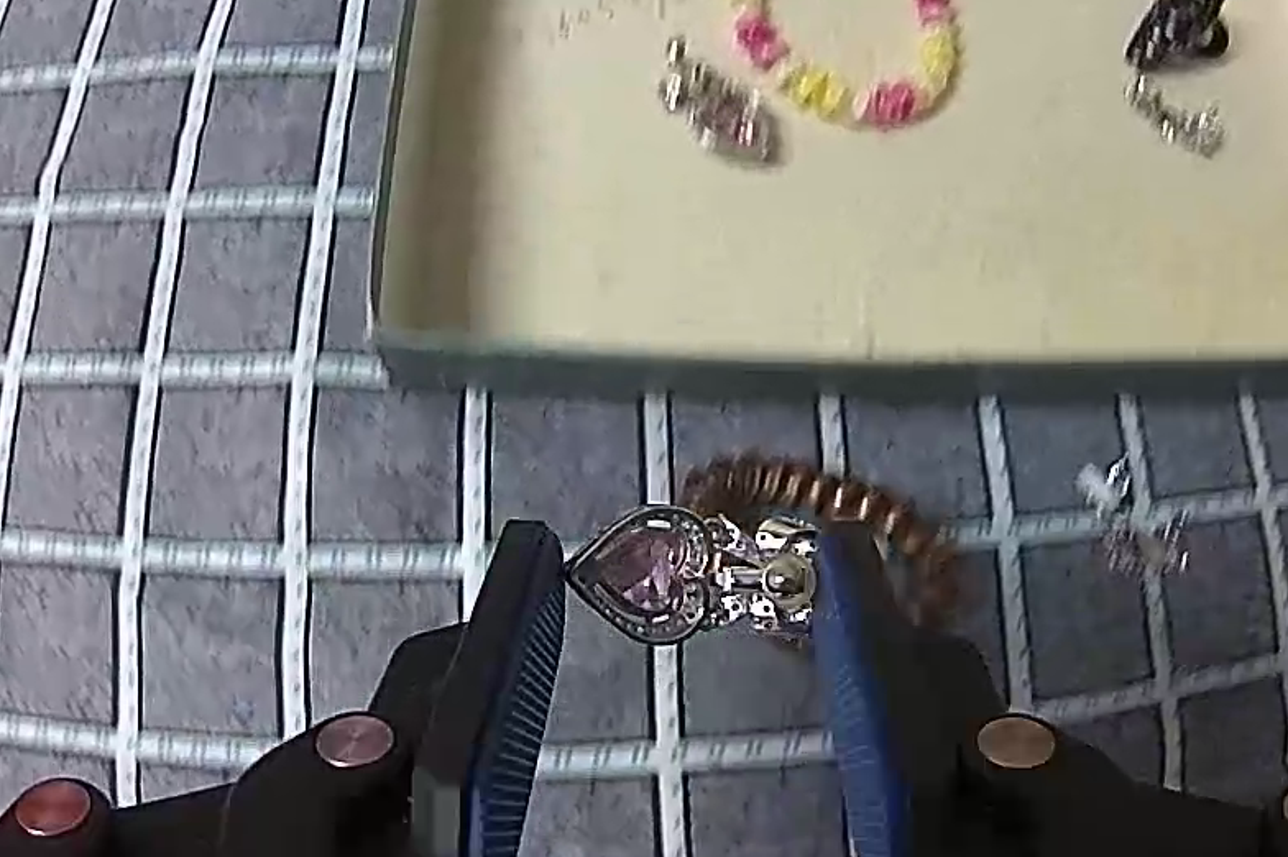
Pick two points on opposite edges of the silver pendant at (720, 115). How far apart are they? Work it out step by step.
Real span ≈ 3.7 cm
Opposite edges: (662, 71), (779, 160)
Span in pixels = √((779 − 662)² + (160 − 71)²) = 147 px
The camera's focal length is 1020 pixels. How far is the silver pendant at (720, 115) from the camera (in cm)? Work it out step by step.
Distance from the camera = focal length × real span / span in pixels = 1020 × 3.7 / 147 = 25.7 cm
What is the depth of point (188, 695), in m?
0.184
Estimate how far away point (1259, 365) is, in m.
0.212
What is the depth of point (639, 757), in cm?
19.2
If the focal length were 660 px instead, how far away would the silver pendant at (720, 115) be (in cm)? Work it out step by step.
Distance from the camera = focal length × real span / span in pixels = 660 × 3.7 / 147 = 16.6 cm
